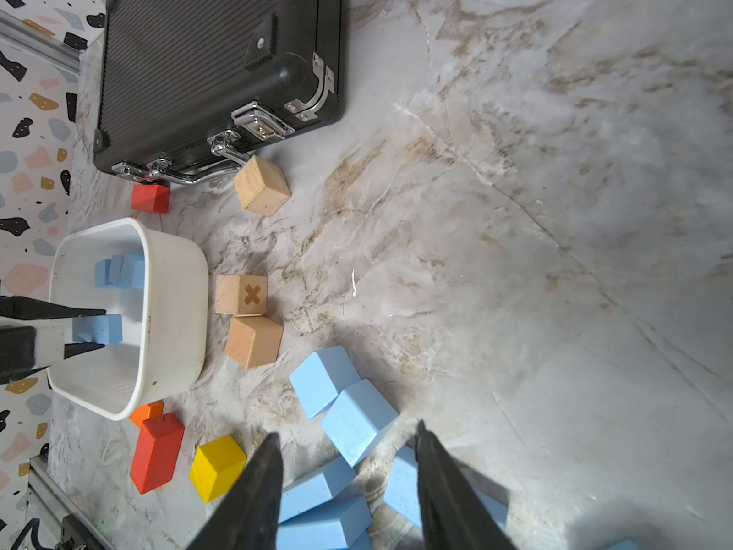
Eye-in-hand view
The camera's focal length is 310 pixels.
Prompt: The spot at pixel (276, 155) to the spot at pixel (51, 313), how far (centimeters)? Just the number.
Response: 25.4

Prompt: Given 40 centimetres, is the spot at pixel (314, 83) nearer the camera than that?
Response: Yes

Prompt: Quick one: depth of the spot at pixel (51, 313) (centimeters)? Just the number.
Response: 27.4

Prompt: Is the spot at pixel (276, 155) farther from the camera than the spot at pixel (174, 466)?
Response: No

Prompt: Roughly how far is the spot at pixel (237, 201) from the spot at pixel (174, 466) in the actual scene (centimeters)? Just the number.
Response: 26.5

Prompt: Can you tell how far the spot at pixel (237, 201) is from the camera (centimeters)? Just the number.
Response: 29.0

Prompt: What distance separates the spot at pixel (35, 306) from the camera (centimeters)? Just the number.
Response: 26.6

